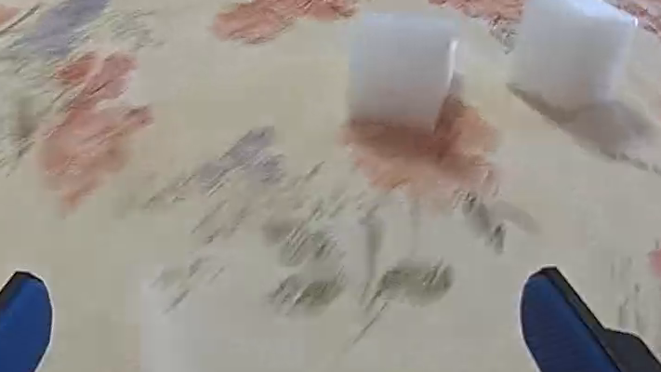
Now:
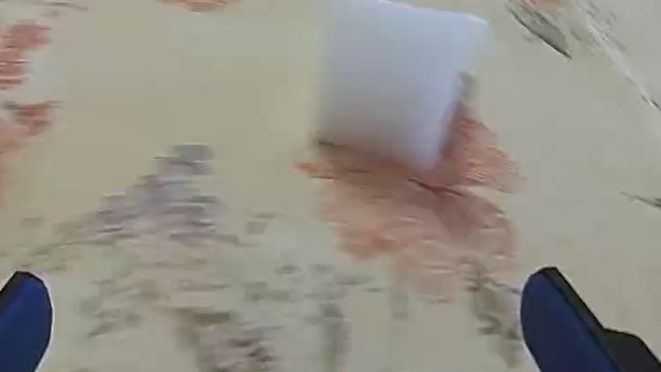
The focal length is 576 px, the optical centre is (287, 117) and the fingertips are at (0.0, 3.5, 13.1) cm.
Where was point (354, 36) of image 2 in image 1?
[369, 45]
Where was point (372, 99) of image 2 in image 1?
[385, 88]
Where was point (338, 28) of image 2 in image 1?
[357, 41]
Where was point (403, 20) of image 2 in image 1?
[400, 30]
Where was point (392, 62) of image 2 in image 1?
[396, 59]
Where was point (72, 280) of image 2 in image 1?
[184, 212]
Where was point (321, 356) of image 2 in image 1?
[364, 247]
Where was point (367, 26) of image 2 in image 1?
[379, 38]
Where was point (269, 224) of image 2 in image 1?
[319, 172]
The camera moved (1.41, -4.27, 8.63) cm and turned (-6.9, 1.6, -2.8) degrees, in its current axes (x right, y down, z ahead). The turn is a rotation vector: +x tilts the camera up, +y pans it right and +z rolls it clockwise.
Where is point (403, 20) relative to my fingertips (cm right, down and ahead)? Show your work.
Match in image 1: (400, 30)
Lens distortion: small
Corrected for the turn = (400, 30) rotated by (6.9, -1.6, 2.8) degrees = (392, -37)
Shift in y = -37 - 20 = -57 px
Pixels from centre = -37 - 117 = -154 px
Depth = (focal length * move down - pixels from centre * move ahead) / shift = (576 * (-4.27) - (-154) * 8.63) / (-57) = (-2459.52 - (-1329.02)) / (-57) = -1130.5 / (-57) = 19.8 cm
Right of the camera = (x - centre x) * depth / focal length = (403 - 287) * 19.8 / 576 = 4.0 cm
Down from the camera = (y - centre y) * depth / focal length = (20 - 117) * 19.8 / 576 = -3.3 cm
Offset = (right, down, depth) - fingertips = (4.0, -3.3, 19.8) - (0.0, 3.5, 13.1) = (4.0, -6.8, 6.7) cm
Between the fingers? no
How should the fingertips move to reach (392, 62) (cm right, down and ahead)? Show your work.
Match in image 1: (396, 59)
Lens distortion: small
Corrected for the turn = (396, 59) rotated by (6.9, -1.6, 2.8) degrees = (386, -7)
Shift in y = -7 - 62 = -69 px
Pixels from centre = -7 - 117 = -124 px
Depth = (focal length * move down - pixels from centre * move ahead) / shift = (576 * (-4.27) - (-124) * 8.63) / (-69) = (-2459.52 - (-1070.12)) / (-69) = -1389.4 / (-69) = 20.1 cm
Right of the camera = (x - centre x) * depth / focal length = (392 - 287) * 20.1 / 576 = 3.7 cm
Down from the camera = (y - centre y) * depth / focal length = (62 - 117) * 20.1 / 576 = -1.9 cm
Offset = (right, down, depth) - fingertips = (3.7, -1.9, 20.1) - (0.0, 3.5, 13.1) = (3.7, -5.4, 7.0) cm
Between the fingers? no
